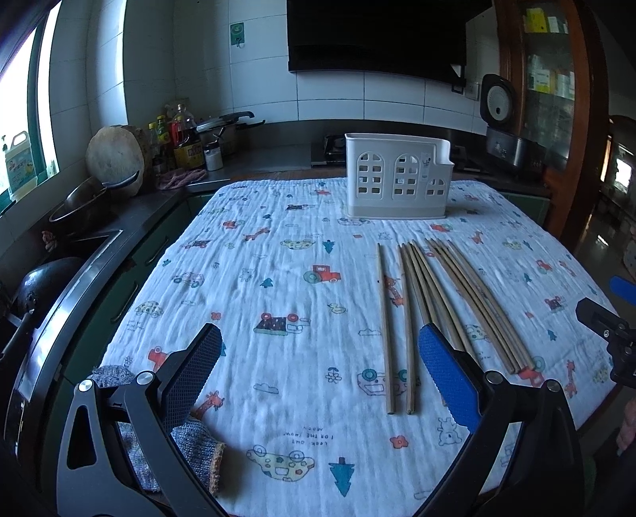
Input: Say how much deeper point x=404, y=267 sits than point x=388, y=348. A rough figure will do. Answer in a sentence.
Output: The camera's distance to point x=404, y=267 is greater than its distance to point x=388, y=348 by 9 centimeters.
Input: Depth to point x=128, y=140, please. A rough figure will do. Answer in a sentence.
Output: The distance between the camera and point x=128, y=140 comes out to 55 centimeters.
Input: 10 centimeters — is point x=521, y=352 closer than that to the camera? (Y/N)
Output: N
